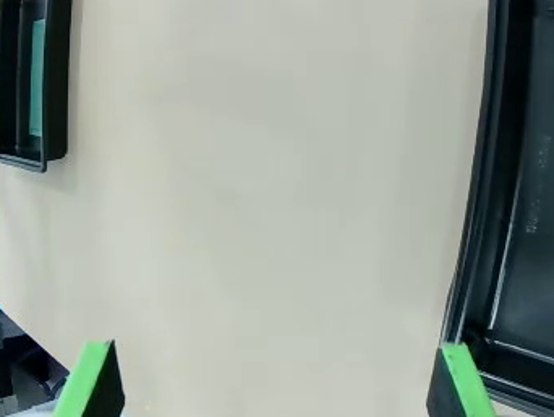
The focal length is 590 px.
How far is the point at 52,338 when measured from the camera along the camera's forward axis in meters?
0.588

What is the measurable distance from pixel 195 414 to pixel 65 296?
0.680 ft

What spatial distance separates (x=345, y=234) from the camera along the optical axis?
318mm

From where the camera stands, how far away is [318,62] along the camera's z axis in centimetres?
31.8

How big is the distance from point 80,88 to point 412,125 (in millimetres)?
332

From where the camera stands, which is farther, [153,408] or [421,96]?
[153,408]

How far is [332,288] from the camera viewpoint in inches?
12.91

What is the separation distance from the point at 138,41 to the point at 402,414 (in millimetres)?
328

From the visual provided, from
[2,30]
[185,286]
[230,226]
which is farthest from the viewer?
[2,30]

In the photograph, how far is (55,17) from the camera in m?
0.476

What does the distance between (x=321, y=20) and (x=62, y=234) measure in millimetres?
356

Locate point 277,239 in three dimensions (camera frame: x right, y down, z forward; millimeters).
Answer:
(1, 19, 353)

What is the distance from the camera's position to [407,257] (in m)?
0.294

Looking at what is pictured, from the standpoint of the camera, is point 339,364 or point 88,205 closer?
point 339,364

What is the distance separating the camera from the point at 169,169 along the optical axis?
16.41 inches

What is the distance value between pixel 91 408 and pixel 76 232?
439 mm

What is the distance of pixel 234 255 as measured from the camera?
0.381 m

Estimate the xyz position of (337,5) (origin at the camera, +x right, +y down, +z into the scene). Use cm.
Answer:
(3.4, -11.1, 30.4)

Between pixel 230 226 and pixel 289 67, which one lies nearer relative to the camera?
pixel 289 67

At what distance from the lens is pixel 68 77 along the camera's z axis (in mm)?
506

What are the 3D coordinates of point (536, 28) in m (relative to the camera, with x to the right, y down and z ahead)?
(0.116, -0.079, 0.231)

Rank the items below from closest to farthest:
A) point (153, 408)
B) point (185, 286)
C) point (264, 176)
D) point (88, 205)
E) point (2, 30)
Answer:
point (264, 176) < point (185, 286) < point (153, 408) < point (88, 205) < point (2, 30)

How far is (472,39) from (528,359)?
0.152 metres
